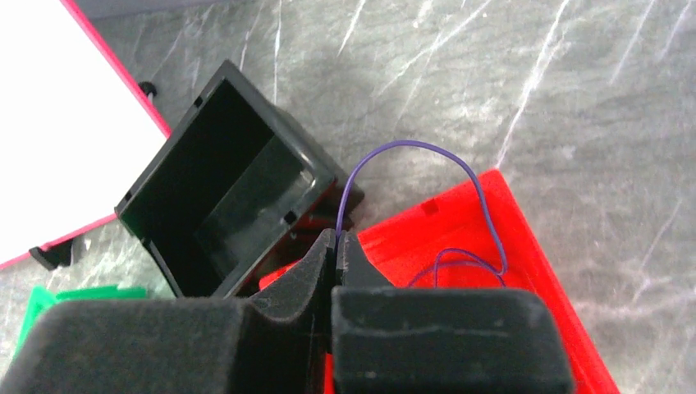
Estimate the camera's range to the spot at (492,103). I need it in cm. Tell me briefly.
Around 23.9 cm.
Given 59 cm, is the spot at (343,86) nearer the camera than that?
Yep.
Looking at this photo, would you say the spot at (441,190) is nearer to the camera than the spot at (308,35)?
Yep.
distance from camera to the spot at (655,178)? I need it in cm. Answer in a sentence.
The depth is 19.9 cm.
